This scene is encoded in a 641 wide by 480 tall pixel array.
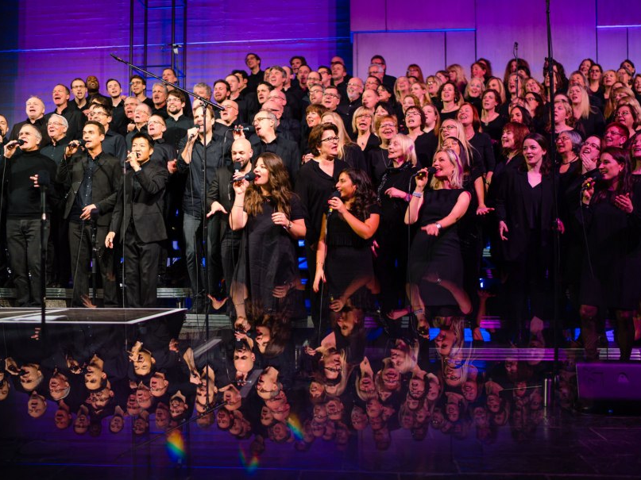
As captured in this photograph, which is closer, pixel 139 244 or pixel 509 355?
pixel 509 355

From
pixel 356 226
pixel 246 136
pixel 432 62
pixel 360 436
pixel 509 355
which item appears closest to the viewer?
pixel 360 436

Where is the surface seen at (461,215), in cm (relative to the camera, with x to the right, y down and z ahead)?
(88, -15, 457)

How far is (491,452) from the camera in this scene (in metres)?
2.00

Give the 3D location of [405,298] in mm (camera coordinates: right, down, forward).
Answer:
(568, 393, 4858)

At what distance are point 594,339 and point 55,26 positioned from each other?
9.47m

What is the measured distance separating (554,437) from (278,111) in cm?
416

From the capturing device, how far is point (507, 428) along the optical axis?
222 cm

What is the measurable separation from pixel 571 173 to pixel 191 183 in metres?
2.64

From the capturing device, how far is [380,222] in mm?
4970

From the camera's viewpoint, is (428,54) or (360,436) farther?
(428,54)

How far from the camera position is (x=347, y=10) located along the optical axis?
33.3ft

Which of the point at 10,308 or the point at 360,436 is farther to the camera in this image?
the point at 10,308

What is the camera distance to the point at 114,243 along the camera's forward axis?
16.1ft

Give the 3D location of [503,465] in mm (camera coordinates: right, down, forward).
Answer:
(479, 589, 1902)

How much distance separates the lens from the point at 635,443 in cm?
209

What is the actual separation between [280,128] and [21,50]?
6.56m

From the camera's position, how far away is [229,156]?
16.7 feet

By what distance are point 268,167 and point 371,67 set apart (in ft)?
10.3

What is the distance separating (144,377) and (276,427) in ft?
2.96

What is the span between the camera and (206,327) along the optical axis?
13.6ft

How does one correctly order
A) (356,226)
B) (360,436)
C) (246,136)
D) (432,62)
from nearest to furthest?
(360,436), (356,226), (246,136), (432,62)

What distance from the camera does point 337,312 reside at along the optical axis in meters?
4.42
